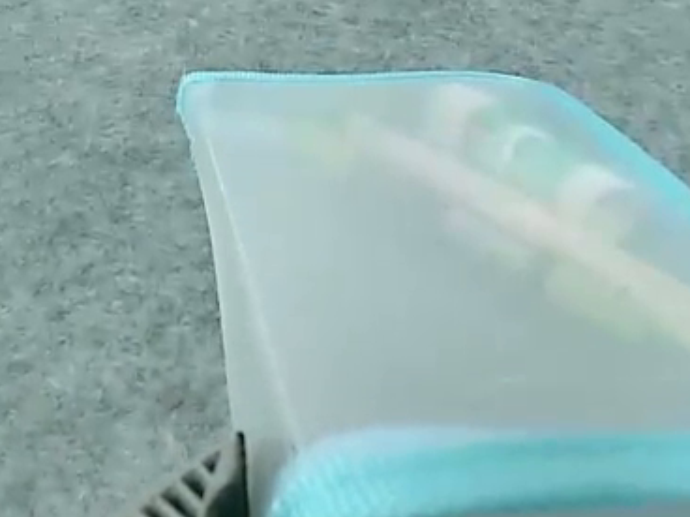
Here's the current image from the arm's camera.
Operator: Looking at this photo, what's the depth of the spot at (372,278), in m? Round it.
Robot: 0.22m.
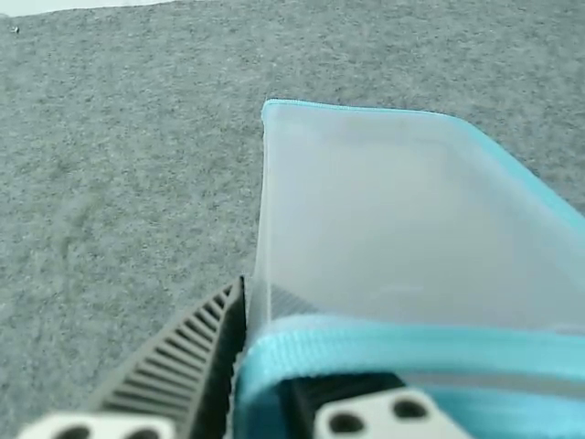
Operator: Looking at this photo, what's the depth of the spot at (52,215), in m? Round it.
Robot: 0.23m.
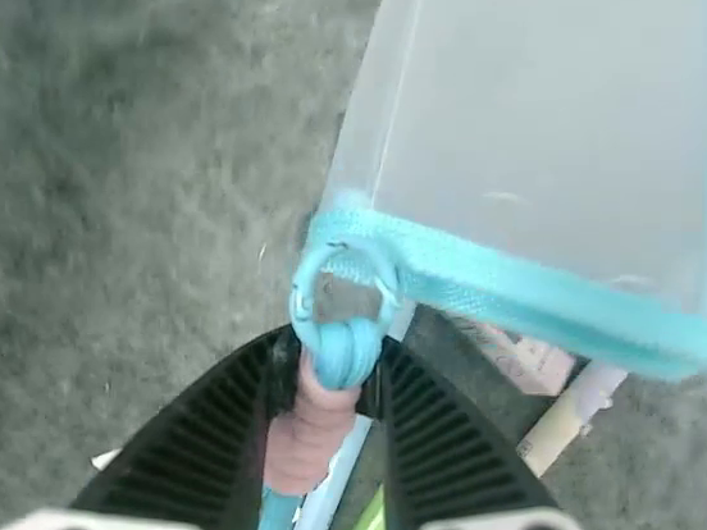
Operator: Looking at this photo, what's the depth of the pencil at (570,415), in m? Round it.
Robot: 0.21m.
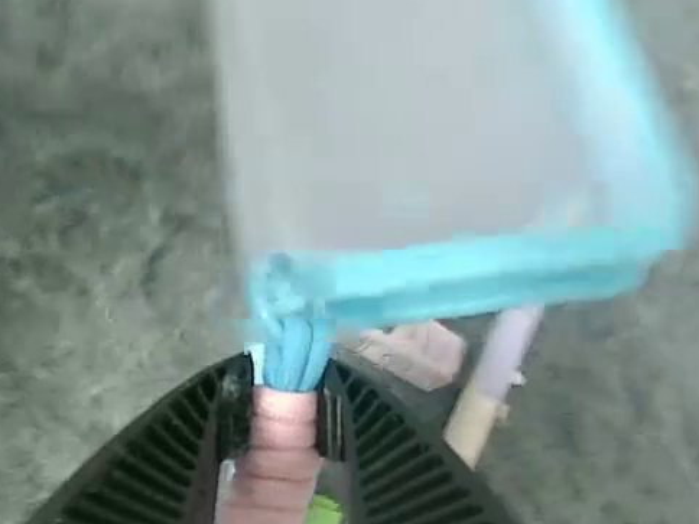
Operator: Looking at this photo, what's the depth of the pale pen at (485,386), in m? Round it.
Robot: 0.22m.
